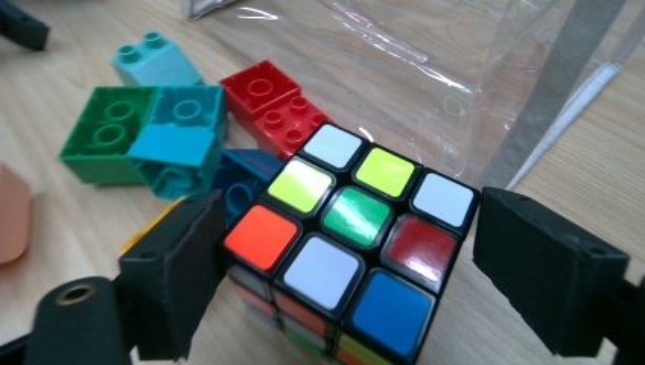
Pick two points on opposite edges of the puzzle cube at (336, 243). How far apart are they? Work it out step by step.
True span ≈ 4.3 cm
Endpoints: (269, 212), (441, 293)
Span in pixels = √((441 - 269)² + (293 - 212)²) = 190 px
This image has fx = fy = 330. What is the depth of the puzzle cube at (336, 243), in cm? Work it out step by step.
Distance from the camera = focal length × true span / span in pixels = 330 × 4.3 / 190 = 7.5 cm
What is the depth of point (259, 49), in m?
0.23
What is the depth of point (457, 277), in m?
0.14
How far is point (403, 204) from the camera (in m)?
0.08
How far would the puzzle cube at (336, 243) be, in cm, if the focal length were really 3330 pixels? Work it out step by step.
Distance from the camera = focal length × true span / span in pixels = 3330 × 4.3 / 190 = 75.4 cm
